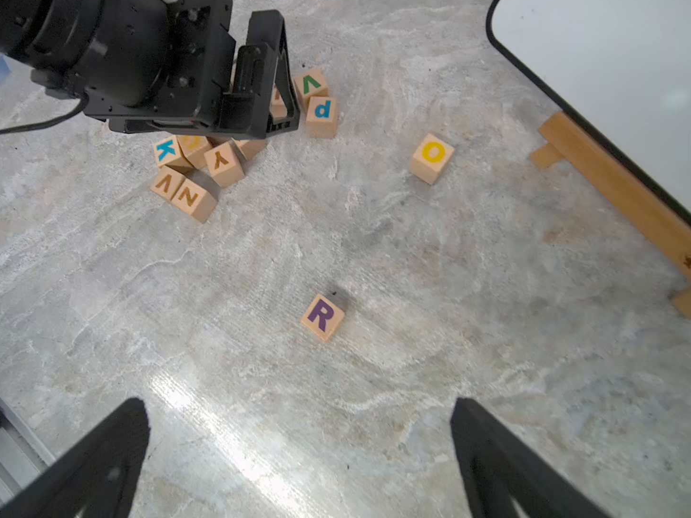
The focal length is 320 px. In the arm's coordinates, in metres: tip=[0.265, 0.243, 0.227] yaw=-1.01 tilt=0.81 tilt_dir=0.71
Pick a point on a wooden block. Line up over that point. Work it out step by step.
Wooden block: at (323, 317)
Where the gripper would land: (341, 372)
Error right in the picture ≈ -0.014 m
Error up in the picture ≈ 0.044 m
Picture right, in the arm's axes = (cos(yaw), sin(yaw)) = (cos(-1.01), sin(-1.01)) = (0.532, -0.847)
Picture up, in the arm's axes = (-sin(yaw), cos(yaw)) = (0.847, 0.532)
Move = error right × picture right + error up × picture up = -0.014 × (0.532, -0.847) + 0.044 × (0.847, 0.532) = (0.030, 0.035) m
Goal = tip + move = (0.265, 0.243) + (0.030, 0.035) = (0.295, 0.278) m
Distance to move = √(0.030² + 0.035²) = 0.046 m
Lined up before the move (within 0.02 m)? 0.046 ≥ 0.02, so no
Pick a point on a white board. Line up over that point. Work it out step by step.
White board: at (647, 32)
Where the gripper would land: (341, 372)
Error right in the picture ≈ 0.223 m
Error up in the picture ≈ 0.216 m
Picture right, in the arm's axes = (cos(yaw), sin(yaw)) = (cos(-1.01), sin(-1.01)) = (0.532, -0.847)
Picture up, in the arm's axes = (-sin(yaw), cos(yaw)) = (0.847, 0.532)
Move = error right × picture right + error up × picture up = 0.223 × (0.532, -0.847) + 0.216 × (0.847, 0.532) = (0.302, -0.074) m
Goal = tip + move = (0.265, 0.243) + (0.302, -0.074) = (0.567, 0.169) m
Distance to move = √(0.302² + (-0.074)²) = 0.311 m
Lined up before the move (within 0.02 m)? 0.311 ≥ 0.02, so no
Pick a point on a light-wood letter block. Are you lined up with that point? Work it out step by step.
Light-wood letter block: at (193, 200)
Where the gripper would land: (341, 372)
Error right in the picture ≈ -0.149 m
Error up in the picture ≈ 0.156 m
Picture right, in the arm's axes = (cos(yaw), sin(yaw)) = (cos(-1.01), sin(-1.01)) = (0.532, -0.847)
Picture up, in the arm's axes = (-sin(yaw), cos(yaw)) = (0.847, 0.532)
Move = error right × picture right + error up × picture up = -0.149 × (0.532, -0.847) + 0.156 × (0.847, 0.532) = (0.053, 0.209) m
Goal = tip + move = (0.265, 0.243) + (0.053, 0.209) = (0.318, 0.452) m
Distance to move = √(0.053² + 0.209²) = 0.216 m
Lined up (within 0.02 m)? 0.216 ≥ 0.02, so no
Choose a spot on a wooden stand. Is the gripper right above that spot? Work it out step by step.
Wooden stand: at (596, 162)
Where the gripper would land: (341, 372)
Error right in the picture ≈ 0.209 m
Error up in the picture ≈ 0.152 m
Picture right, in the arm's axes = (cos(yaw), sin(yaw)) = (cos(-1.01), sin(-1.01)) = (0.532, -0.847)
Picture up, in the arm's axes = (-sin(yaw), cos(yaw)) = (0.847, 0.532)
Move = error right × picture right + error up × picture up = 0.209 × (0.532, -0.847) + 0.152 × (0.847, 0.532) = (0.240, -0.096) m
Goal = tip + move = (0.265, 0.243) + (0.240, -0.096) = (0.505, 0.147) m
Distance to move = √(0.240² + (-0.096)²) = 0.258 m
Lined up (within 0.02 m)? 0.258 ≥ 0.02, so no
